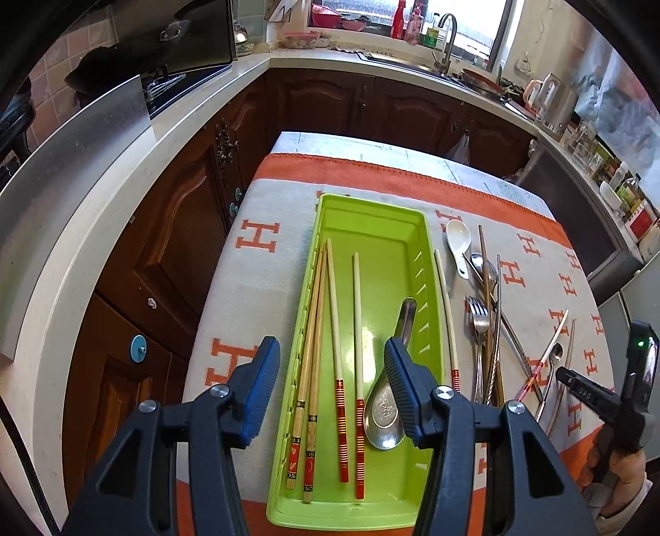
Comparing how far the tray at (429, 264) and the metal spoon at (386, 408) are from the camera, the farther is the tray.
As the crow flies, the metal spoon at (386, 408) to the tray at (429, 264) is 0.14 meters.
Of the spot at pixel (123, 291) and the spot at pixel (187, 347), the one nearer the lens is the spot at pixel (123, 291).
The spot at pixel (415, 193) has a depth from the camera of 0.36 meters.
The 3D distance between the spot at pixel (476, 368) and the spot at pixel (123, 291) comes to 0.40 meters.
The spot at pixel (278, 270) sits 0.26 meters from the camera.
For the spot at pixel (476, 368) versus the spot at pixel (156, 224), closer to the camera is the spot at pixel (476, 368).
